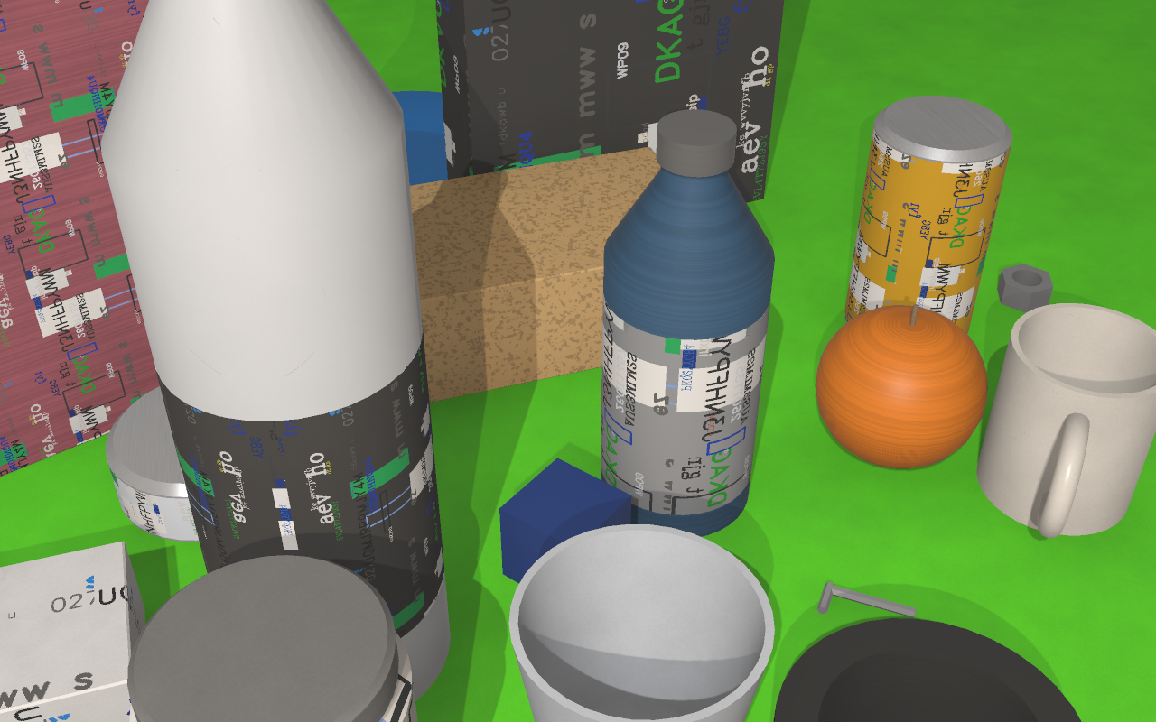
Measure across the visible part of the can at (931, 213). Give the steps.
Real size ~ 6.4 cm
Edges: (862, 203), (992, 223)
Size in the image = sqrt((992 - 862)**2 + (223 - 203)**2) = 132 px
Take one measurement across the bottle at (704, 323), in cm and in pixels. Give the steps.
Real size ~ 6.7 cm
Edges: (603, 312), (767, 330)
Size in the image = sqrt((767 - 603)**2 + (330 - 312)**2) = 165 px
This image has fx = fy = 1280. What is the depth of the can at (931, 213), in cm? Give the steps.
Depth = focal length * real size / size in the image = 1280 * 6.4 / 132 = 62.1 cm
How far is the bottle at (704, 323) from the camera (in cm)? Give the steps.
Depth = focal length * real size / size in the image = 1280 * 6.7 / 165 = 52.0 cm
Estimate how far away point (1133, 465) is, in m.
0.552
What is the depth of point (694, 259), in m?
0.488
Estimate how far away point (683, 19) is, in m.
0.706
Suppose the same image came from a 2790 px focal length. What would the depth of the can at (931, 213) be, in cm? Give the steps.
Depth = focal length * real size / size in the image = 2790 * 6.4 / 132 = 135.3 cm
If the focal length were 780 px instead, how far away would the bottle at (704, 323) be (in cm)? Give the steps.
Depth = focal length * real size / size in the image = 780 * 6.7 / 165 = 31.7 cm
